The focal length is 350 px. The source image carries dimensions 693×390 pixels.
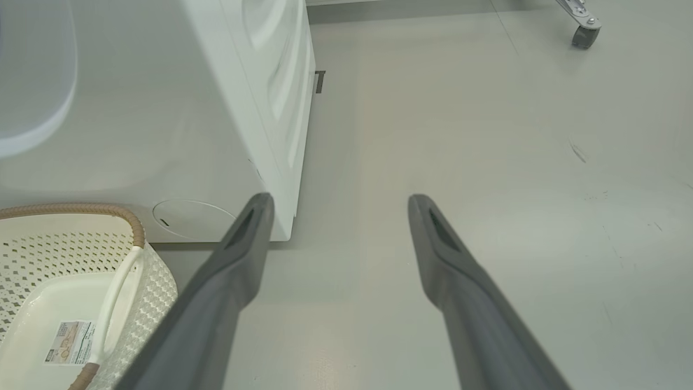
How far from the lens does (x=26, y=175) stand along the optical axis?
1.206 ft

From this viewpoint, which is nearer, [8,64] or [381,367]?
[8,64]

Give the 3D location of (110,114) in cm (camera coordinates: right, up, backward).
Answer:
(-21.5, 7.3, -30.2)

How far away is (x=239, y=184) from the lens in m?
0.384

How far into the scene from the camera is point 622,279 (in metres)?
0.451

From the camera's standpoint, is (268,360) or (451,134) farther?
(451,134)

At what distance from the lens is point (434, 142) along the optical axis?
647 mm

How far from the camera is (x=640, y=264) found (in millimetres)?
463

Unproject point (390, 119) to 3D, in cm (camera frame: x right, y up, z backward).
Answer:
(8.7, 15.0, -70.2)

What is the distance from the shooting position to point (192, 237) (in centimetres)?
47.6

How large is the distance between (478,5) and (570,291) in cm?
87.9

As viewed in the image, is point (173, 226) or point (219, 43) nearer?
point (219, 43)

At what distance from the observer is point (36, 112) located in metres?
0.320

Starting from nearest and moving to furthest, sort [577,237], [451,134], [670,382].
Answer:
[670,382] → [577,237] → [451,134]

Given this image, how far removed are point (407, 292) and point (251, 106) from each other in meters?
0.303

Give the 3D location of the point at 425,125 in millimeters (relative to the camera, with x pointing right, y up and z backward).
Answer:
(150, 132, -679)

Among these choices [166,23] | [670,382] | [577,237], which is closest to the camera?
[166,23]

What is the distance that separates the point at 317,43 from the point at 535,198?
681mm

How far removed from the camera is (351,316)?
443mm

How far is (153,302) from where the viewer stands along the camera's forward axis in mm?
387

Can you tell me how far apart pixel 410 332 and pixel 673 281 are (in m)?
0.341

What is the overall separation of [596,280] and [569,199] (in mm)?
136

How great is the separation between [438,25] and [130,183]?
2.864 ft
